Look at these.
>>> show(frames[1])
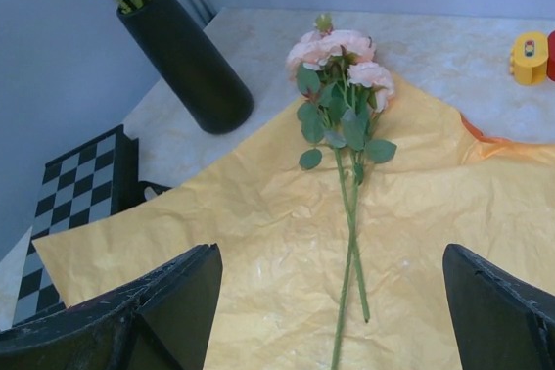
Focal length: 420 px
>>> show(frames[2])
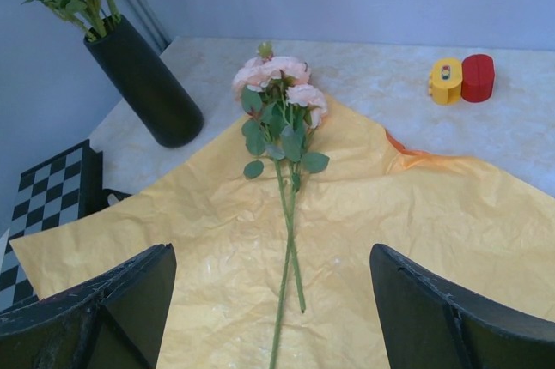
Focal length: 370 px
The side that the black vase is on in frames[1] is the left.
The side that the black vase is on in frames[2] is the left.
